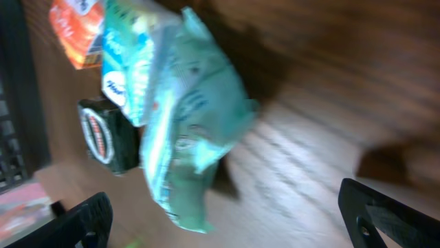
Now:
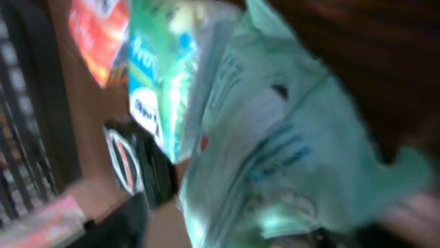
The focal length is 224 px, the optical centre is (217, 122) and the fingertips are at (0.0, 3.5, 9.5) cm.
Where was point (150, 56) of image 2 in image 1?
[121, 47]
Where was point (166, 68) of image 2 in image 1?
[130, 56]
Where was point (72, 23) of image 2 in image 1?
[53, 15]
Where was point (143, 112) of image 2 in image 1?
[113, 90]
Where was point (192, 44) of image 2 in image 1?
[147, 41]
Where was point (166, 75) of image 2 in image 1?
[130, 61]
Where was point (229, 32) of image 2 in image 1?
[173, 33]
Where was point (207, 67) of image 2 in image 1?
[159, 56]
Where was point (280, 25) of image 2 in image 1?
[204, 32]
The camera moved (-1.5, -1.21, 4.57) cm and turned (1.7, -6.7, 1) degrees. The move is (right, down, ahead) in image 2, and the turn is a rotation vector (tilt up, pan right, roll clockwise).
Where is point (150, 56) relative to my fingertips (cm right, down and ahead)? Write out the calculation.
Match in image 1: (121, 47)
Lens distortion: small
With the camera's turn undone = (121, 47) rotated by (-1.7, 6.7, -1) degrees = (150, 59)
Shift in y = 59 - 56 = 3 px, too small to triangulate
Depth ≈ 9.6 cm
Right of the camera = (x - centre x) × depth / focal length = (150 - 217) × 9.6 / 224 = -2.9 cm
Down from the camera = (y - centre y) × depth / focal length = (56 - 122) × 9.6 / 224 = -2.8 cm
From the fingertips = (right, down, depth) - fingertips = (-2.9, -2.8, 9.6) - (0.0, 3.5, 9.5) = (-2.9, -6.3, 0.1) cm
Between the fingers? no
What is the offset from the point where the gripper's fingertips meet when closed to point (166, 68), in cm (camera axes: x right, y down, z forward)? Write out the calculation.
Match in image 1: (130, 56)
Lens distortion: small
With the camera's turn undone = (130, 56) rotated by (-1.7, 6.7, -1) degrees = (159, 67)
Shift in x = 159 - 166 = -7 px, too small to triangulate
Depth ≈ 9.1 cm
Right of the camera = (x - centre x) × depth / focal length = (166 - 217) × 9.1 / 224 = -2.1 cm
Down from the camera = (y - centre y) × depth / focal length = (68 - 122) × 9.1 / 224 = -2.2 cm
From the fingertips = (right, down, depth) - fingertips = (-2.1, -2.2, 9.1) - (0.0, 3.5, 9.5) = (-2.1, -5.7, -0.4) cm
Between the fingers? no
